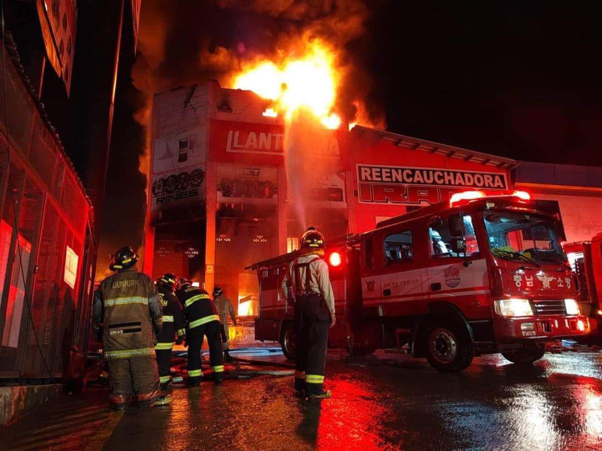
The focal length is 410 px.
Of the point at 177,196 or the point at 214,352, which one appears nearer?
the point at 214,352

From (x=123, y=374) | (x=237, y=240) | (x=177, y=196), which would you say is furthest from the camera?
(x=237, y=240)

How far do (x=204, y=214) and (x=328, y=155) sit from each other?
631 cm

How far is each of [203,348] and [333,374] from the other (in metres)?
8.29

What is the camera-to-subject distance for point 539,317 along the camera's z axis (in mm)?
5508

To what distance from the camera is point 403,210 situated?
19719mm

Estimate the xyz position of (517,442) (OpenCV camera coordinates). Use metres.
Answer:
(1.40, 1.41, 2.68)

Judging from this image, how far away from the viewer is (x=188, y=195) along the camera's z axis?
18.0m

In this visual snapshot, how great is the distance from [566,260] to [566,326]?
112 centimetres

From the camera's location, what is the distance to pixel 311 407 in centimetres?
386

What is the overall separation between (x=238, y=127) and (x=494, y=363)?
576 inches

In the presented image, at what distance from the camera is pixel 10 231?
10.7 ft

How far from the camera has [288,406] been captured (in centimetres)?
394

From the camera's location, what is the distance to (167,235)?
2031 cm

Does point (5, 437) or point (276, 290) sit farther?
point (276, 290)

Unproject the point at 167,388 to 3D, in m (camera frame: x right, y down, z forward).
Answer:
(-1.71, 2.09, 5.30)

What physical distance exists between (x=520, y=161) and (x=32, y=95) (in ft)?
72.0

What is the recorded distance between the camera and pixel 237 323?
15.1 metres

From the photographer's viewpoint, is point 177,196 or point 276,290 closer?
point 276,290

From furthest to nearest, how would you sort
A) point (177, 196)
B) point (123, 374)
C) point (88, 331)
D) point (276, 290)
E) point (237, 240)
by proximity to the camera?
point (237, 240) > point (177, 196) > point (276, 290) > point (88, 331) > point (123, 374)

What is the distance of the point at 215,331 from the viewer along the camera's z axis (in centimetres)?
600

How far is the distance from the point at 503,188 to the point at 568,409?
19212 mm

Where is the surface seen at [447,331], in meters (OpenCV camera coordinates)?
(2.16, 1.56, 6.10)
